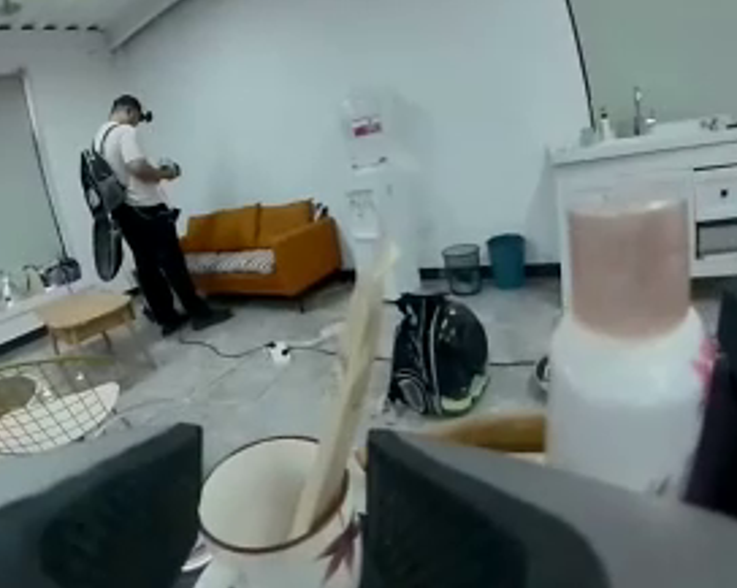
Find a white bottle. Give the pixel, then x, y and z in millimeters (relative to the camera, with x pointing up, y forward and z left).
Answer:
(624,350), at (-15, 100, -65)

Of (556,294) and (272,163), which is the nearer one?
(556,294)

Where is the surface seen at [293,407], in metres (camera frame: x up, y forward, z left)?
(-0.499, 1.751, 0.311)

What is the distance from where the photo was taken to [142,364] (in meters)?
2.342

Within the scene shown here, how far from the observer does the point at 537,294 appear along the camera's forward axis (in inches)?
94.94

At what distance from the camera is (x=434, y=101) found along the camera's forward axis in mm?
2489

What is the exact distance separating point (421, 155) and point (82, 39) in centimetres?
378.6

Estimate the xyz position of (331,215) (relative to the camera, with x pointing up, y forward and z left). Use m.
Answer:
(0.607, 3.130, 0.275)

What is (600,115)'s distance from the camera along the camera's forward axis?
219.2cm

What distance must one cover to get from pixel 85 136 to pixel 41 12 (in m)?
1.338

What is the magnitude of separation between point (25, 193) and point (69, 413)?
3369 millimetres

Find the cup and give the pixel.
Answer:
(272, 546)

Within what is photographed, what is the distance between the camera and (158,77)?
335.0cm

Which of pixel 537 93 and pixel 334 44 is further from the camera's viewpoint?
pixel 334 44

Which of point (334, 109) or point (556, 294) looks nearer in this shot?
point (556, 294)

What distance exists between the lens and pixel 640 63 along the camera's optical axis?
6.493ft

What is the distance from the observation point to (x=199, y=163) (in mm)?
3542

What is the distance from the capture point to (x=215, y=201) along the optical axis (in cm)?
362.6

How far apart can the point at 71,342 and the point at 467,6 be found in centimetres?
307.6
